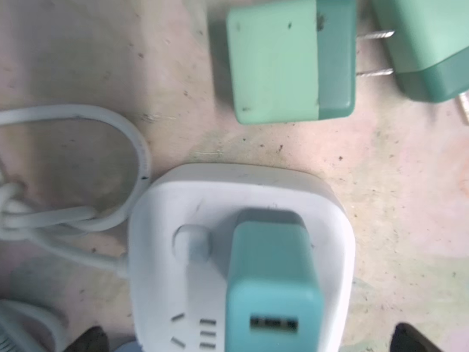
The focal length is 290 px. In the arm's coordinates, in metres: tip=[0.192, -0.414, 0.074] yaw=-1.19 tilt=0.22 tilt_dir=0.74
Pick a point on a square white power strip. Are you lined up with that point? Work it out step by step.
Square white power strip: pixel (167, 246)
Where the gripper would land: (248, 329)
Error right in the picture: about -0.035 m
Error up in the picture: about 0.012 m
Picture right, in the arm's axes = (cos(yaw), sin(yaw)) = (cos(-1.19), sin(-1.19)) = (0.372, -0.928)
Picture up, in the arm's axes = (-sin(yaw), cos(yaw)) = (0.928, 0.372)
Move = error right * picture right + error up * picture up = -0.035 * (0.372, -0.928) + 0.012 * (0.928, 0.372) = (-0.002, 0.037) m
Goal = tip + move = (0.192, -0.414) + (-0.002, 0.037) = (0.190, -0.377) m
Length of the move = sqrt((-0.002)^2 + 0.037^2) = 0.037 m
Lined up (within 0.02 m)? 0.037 >= 0.02, so no
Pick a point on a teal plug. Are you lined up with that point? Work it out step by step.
Teal plug: pixel (269, 290)
Where the gripper would land: (248, 329)
Error right in the picture: about 0.006 m
Error up in the picture: about 0.027 m
Picture right, in the arm's axes = (cos(yaw), sin(yaw)) = (cos(-1.19), sin(-1.19)) = (0.372, -0.928)
Picture up, in the arm's axes = (-sin(yaw), cos(yaw)) = (0.928, 0.372)
Move = error right * picture right + error up * picture up = 0.006 * (0.372, -0.928) + 0.027 * (0.928, 0.372) = (0.027, 0.004) m
Goal = tip + move = (0.192, -0.414) + (0.027, 0.004) = (0.219, -0.410) m
Length of the move = sqrt(0.027^2 + 0.004^2) = 0.027 m
Lined up (within 0.02 m)? 0.027 >= 0.02, so no
